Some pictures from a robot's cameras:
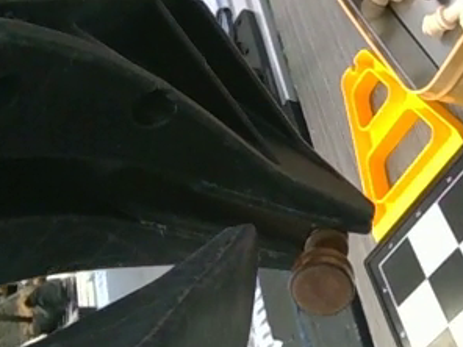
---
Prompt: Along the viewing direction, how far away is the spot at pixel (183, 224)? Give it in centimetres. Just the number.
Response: 15.6

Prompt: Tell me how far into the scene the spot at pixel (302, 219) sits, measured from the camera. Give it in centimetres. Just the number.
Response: 16.8

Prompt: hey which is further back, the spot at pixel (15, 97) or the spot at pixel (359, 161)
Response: spot at pixel (359, 161)

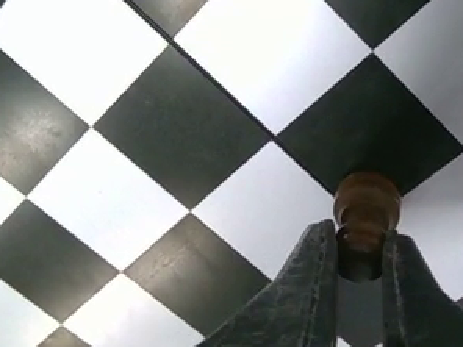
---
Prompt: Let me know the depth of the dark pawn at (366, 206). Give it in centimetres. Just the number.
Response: 14.9

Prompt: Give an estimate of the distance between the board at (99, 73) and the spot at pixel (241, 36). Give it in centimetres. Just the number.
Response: 3.6

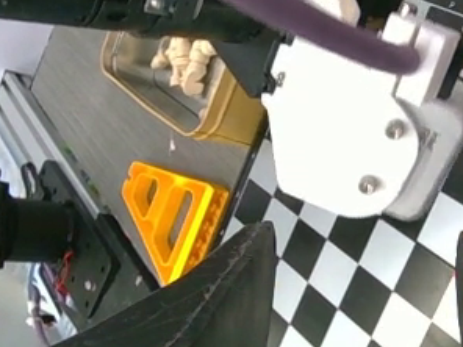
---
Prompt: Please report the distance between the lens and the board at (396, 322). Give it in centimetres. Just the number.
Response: 37.8

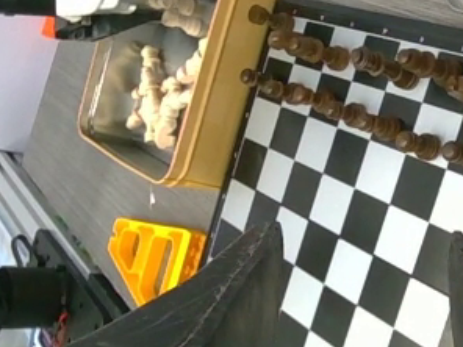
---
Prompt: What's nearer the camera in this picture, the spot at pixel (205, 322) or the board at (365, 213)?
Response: spot at pixel (205, 322)

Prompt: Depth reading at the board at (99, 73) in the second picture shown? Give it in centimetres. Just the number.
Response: 16.6

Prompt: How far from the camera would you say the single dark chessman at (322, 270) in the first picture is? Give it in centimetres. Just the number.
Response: 15.9

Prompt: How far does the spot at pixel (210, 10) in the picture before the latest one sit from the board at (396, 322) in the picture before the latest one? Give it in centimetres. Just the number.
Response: 22.8

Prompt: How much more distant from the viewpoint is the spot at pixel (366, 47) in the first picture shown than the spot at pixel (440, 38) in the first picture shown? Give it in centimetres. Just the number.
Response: 8.2

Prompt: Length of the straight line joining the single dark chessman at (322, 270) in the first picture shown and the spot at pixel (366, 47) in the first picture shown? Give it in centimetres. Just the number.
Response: 36.1

